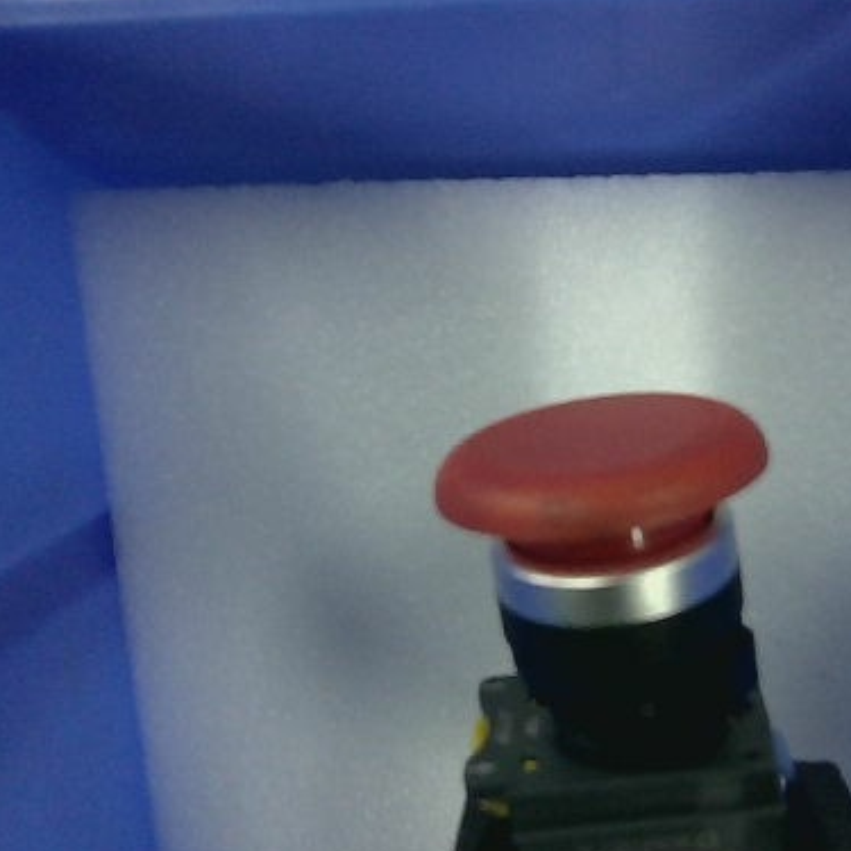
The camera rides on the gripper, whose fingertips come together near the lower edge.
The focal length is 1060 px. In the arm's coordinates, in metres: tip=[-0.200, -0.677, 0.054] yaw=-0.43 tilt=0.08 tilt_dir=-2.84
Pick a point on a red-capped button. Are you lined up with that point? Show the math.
Red-capped button: at (595, 482)
Going straight down, the gripper lands at: (654, 827)
Gap right in the picture ≈ -0.006 m
Gap up in the picture ≈ 0.060 m
Picture right, in the arm's axes = (cos(yaw), sin(yaw)) = (cos(-0.43), sin(-0.43)) = (0.909, -0.417)
Picture up, in the arm's axes = (-sin(yaw), cos(yaw)) = (0.417, 0.909)
Move = gap right × picture right + gap up × picture up = -0.006 × (0.909, -0.417) + 0.060 × (0.417, 0.909) = (0.020, 0.057) m
Target = tip + move = (-0.200, -0.677) + (0.020, 0.057) = (-0.180, -0.620) m
Length of the move = √(0.020² + 0.057²) = 0.060 m
Lined up (within 0.02 m)? 0.060 ≥ 0.02, so no
